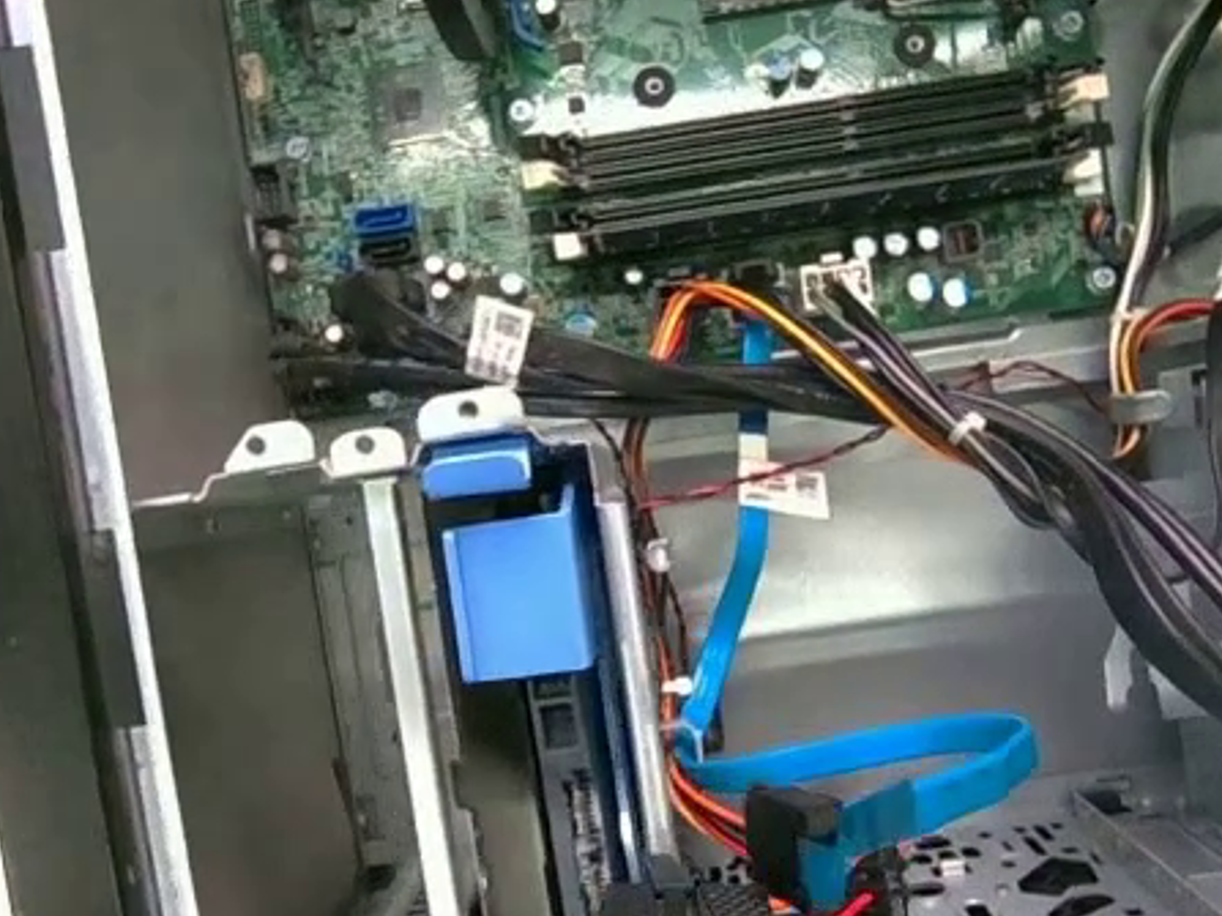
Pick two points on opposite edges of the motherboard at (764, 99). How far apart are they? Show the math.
Real size ≈ 24.1 cm
Opposite edges: (241, 99), (1103, 99)
Size in pixels = 1103 - 241 = 862 px
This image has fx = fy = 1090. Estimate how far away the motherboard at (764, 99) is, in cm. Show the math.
Depth = focal length * real size / size in pixels = 1090 * 24.1 / 862 = 30.5 cm
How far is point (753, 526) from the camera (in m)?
0.267
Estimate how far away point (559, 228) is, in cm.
29.7
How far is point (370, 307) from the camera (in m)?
0.263
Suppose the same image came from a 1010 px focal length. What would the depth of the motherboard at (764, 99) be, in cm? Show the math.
Depth = focal length * real size / size in pixels = 1010 * 24.1 / 862 = 28.2 cm
